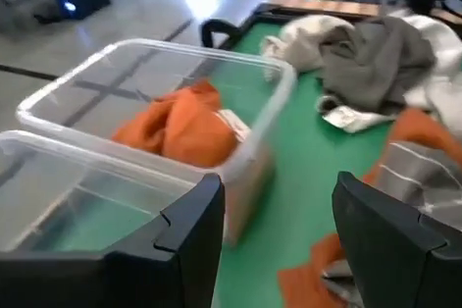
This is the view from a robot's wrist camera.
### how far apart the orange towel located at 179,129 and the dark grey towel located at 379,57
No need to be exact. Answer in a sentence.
It comes to 36 cm.

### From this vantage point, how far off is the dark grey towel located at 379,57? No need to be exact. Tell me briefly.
Roughly 51 cm.

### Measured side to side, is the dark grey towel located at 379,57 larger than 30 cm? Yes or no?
no

